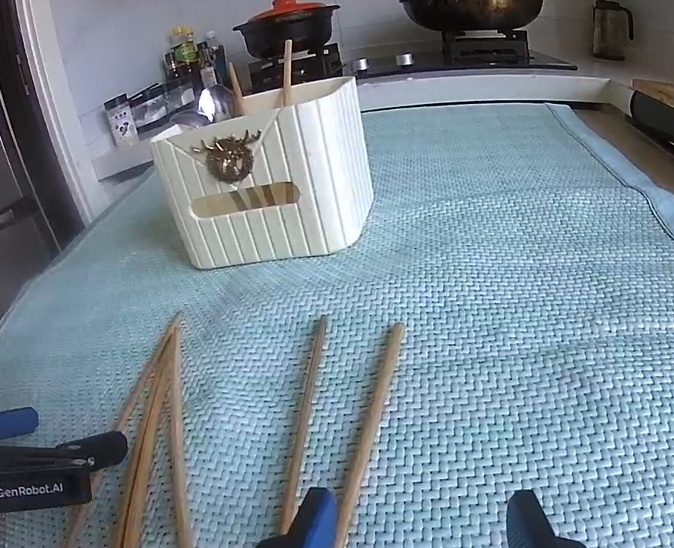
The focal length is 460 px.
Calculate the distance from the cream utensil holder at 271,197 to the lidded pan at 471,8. roughly 74.1 centimeters
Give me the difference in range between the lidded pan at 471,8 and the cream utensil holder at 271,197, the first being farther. roughly 45.2 centimeters
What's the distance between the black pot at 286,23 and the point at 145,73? roughly 43.7 centimeters
